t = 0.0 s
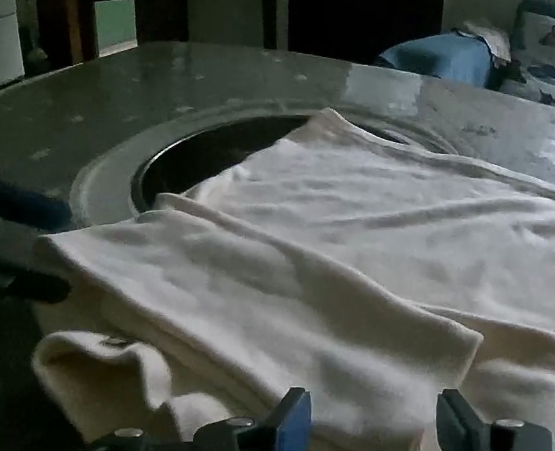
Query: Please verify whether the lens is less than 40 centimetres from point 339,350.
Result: yes
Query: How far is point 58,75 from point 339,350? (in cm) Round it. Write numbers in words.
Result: seventy-six centimetres
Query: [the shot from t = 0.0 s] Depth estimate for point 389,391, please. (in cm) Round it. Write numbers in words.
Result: eighteen centimetres
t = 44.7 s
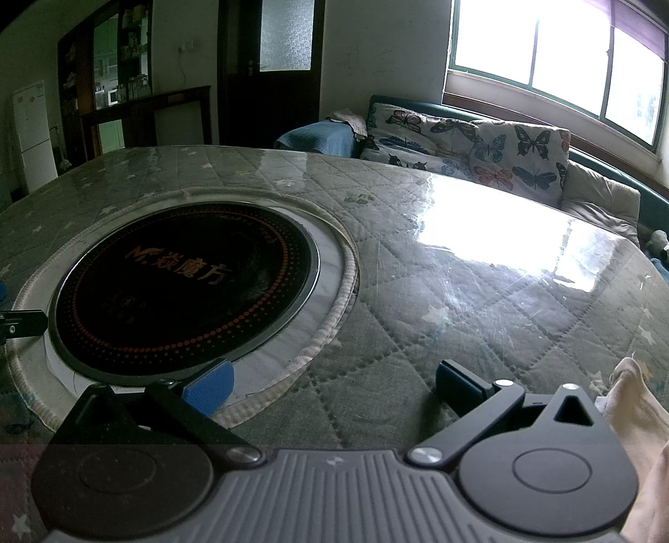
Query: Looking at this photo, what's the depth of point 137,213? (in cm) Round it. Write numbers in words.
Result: thirty-one centimetres
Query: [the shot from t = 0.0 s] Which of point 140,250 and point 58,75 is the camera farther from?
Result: point 58,75
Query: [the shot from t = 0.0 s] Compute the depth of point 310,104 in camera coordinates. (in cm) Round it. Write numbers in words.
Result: fifty-three centimetres
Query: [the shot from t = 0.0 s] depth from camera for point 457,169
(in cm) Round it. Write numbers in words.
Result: thirty-eight centimetres
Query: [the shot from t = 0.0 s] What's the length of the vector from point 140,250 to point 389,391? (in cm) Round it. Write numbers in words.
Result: fifteen centimetres
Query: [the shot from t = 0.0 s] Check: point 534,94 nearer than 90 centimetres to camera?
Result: no
